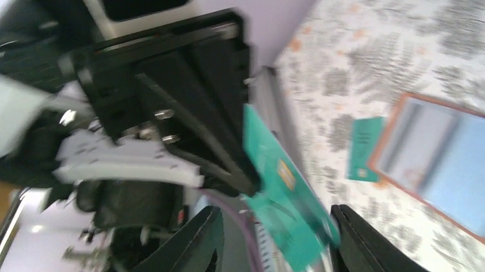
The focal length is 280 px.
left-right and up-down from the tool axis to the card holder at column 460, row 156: Right 0.170 meters and down 0.070 meters
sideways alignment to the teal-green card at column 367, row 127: Right 0.117 meters
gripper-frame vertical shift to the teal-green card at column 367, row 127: Down 0.099 meters
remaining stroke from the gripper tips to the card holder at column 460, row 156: 0.153 meters
